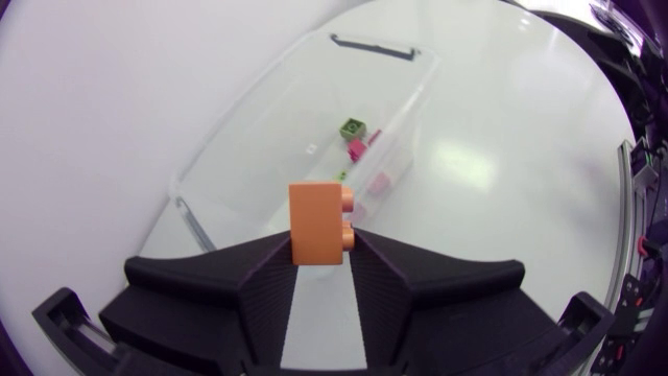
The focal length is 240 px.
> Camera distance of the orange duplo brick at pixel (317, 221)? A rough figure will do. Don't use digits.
Ninety-one millimetres.
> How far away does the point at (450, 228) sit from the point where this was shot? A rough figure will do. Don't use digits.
Two hundred seventy-six millimetres.
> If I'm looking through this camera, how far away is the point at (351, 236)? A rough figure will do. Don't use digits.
Ninety-three millimetres.
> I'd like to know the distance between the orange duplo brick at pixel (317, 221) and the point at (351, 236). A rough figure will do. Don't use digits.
Fifteen millimetres.
